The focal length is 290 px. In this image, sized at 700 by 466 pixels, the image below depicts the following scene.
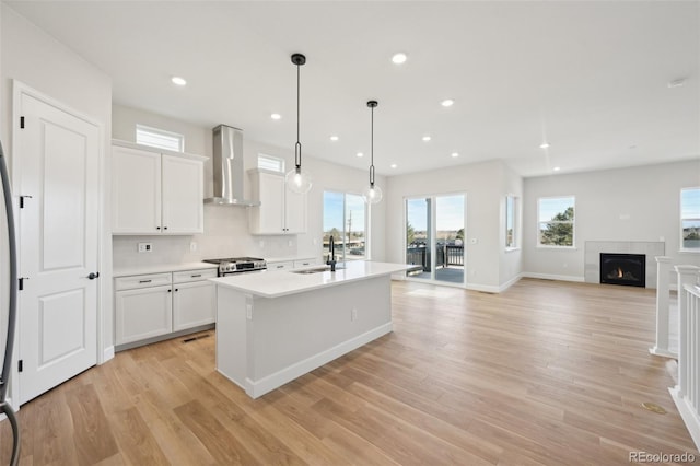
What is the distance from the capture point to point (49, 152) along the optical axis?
2453mm

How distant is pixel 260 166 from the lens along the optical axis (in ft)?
17.7

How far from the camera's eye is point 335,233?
684cm

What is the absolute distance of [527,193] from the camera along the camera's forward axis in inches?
336

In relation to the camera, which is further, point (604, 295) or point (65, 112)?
point (604, 295)

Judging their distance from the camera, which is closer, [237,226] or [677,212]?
[237,226]

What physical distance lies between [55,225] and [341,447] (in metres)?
2.94

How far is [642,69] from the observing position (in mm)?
2834

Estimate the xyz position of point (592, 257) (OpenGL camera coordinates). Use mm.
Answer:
(6306, -641, -7551)

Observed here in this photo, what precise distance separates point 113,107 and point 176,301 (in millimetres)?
2543

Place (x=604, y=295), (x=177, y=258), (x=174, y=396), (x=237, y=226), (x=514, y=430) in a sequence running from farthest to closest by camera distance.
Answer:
(x=604, y=295) → (x=237, y=226) → (x=177, y=258) → (x=174, y=396) → (x=514, y=430)

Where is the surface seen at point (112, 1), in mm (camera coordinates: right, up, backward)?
(-1690, 1643, -2061)

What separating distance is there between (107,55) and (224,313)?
8.61 ft

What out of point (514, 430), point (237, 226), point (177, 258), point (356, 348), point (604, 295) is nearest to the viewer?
point (514, 430)

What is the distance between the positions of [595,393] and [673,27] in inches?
118

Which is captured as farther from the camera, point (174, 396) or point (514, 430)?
point (174, 396)

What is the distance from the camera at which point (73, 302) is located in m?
2.67

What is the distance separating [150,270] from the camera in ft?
11.3

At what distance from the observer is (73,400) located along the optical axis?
2334mm

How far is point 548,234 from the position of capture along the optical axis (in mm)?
8234

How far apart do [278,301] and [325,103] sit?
2.49 metres

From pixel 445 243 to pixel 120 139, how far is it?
6.78 metres

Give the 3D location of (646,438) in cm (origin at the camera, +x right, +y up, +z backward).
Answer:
(197, -136, -193)
